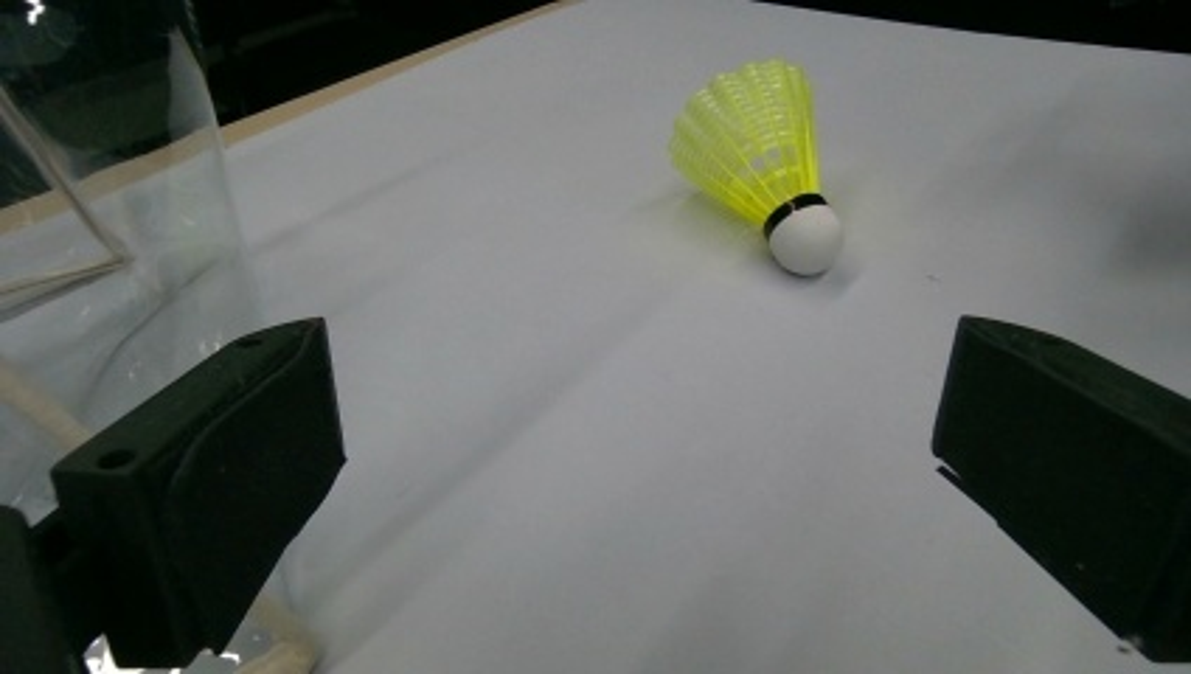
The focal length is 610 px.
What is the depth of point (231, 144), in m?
0.357
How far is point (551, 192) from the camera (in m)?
0.296
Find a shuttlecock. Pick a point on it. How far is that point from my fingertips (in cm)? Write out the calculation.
Where the fingertips would meet: pixel (647, 377), depth ~ 11.4 cm
Shuttlecock: pixel (742, 141), depth ~ 23.9 cm
Forward = object depth - fingertip depth = 23.9 - 11.4 = 12.5 cm
Right of the fingertips ~ 4.8 cm
Down from the fingertips ~ -8.4 cm
Total distance = sqrt(forward**2 + right**2 + down**2) = sqrt(12.5**2 + 4.8**2 + (-8.4)**2) = 15.8 cm
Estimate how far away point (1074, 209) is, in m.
0.258
